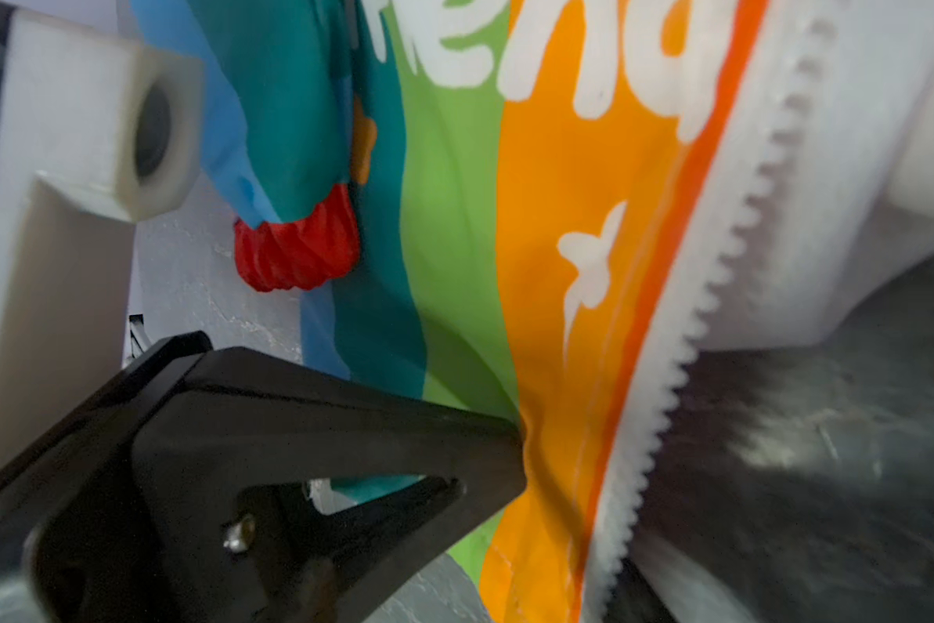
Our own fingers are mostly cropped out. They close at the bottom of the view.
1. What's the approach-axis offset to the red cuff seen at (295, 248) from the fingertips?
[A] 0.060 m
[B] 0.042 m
A
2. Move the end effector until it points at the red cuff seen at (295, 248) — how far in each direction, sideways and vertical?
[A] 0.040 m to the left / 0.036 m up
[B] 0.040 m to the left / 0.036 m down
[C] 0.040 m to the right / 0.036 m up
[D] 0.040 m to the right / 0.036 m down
A
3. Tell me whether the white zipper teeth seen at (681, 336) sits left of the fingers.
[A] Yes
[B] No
B
